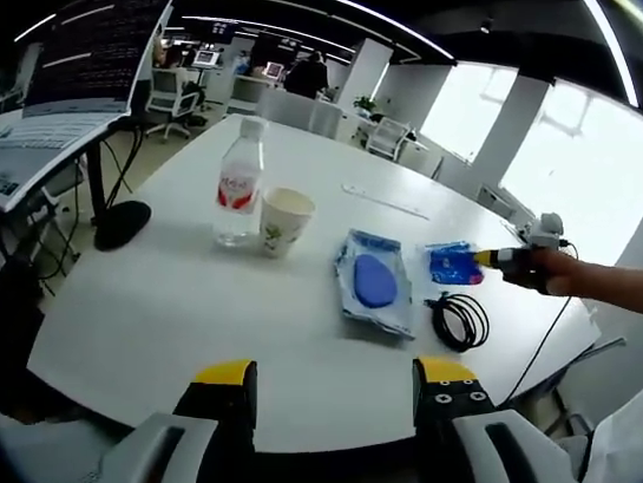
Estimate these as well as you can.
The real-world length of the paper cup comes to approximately 91 mm.
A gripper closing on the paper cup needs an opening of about 59 mm.
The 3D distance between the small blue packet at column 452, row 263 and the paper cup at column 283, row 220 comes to 335 mm.
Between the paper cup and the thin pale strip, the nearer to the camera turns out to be the paper cup.
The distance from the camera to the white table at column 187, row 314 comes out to 226 mm.
